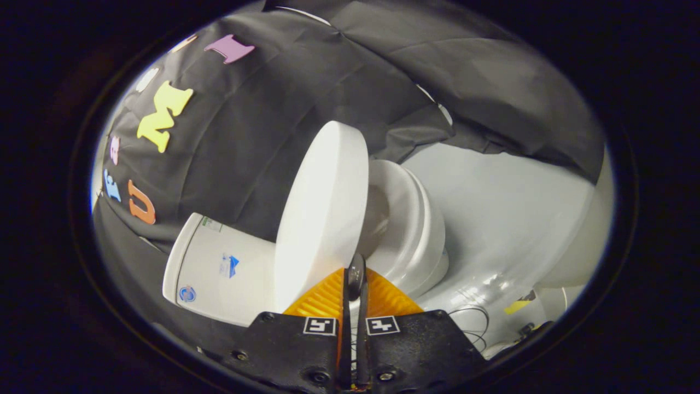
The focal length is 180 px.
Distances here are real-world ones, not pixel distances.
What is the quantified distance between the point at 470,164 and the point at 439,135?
1.029 ft

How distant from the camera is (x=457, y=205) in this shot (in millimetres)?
636

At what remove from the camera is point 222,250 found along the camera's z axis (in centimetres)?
38.3

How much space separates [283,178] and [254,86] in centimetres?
60.2

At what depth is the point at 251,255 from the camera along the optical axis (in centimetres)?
45.8

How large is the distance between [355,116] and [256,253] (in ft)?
2.766

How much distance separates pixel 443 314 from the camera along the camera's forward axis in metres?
0.062

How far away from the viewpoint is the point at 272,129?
730mm

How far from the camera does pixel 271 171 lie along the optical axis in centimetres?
86.0

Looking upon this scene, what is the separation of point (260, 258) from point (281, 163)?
1.927ft

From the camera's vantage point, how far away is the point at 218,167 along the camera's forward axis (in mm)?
693

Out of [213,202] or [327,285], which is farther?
[213,202]

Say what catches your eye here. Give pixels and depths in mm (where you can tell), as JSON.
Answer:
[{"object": "toilet tank", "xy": [219, 274], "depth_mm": 309}, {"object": "bowl", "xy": [415, 230]}]

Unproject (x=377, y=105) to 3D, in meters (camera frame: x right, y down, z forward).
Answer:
(0.117, -0.556, 0.778)

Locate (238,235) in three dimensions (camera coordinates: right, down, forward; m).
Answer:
(-0.390, 0.138, 0.486)

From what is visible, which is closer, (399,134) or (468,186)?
(468,186)

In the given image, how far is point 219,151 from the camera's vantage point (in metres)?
0.649

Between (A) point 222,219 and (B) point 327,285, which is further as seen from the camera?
(A) point 222,219
